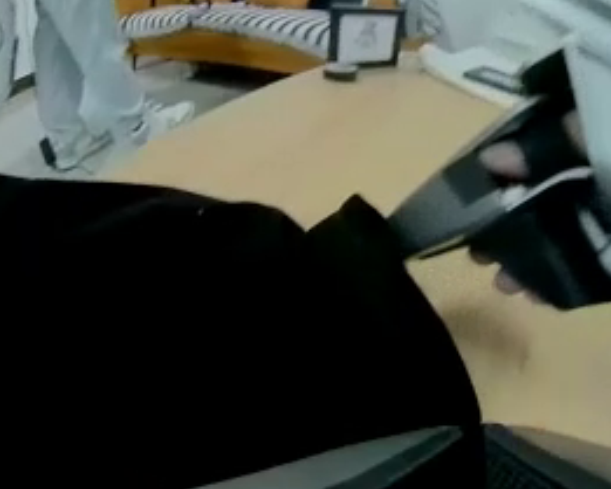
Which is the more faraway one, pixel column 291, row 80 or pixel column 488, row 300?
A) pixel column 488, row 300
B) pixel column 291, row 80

B) pixel column 291, row 80

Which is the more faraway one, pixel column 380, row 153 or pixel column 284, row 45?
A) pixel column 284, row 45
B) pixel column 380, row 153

A) pixel column 284, row 45

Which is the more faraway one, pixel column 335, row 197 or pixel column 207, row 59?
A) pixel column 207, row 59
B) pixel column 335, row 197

A) pixel column 207, row 59

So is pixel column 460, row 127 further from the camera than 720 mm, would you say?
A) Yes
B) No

B) No

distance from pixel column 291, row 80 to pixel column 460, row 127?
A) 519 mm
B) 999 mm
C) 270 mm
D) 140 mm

C) 270 mm

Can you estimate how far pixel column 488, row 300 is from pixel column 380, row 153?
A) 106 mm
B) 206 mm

B) 206 mm

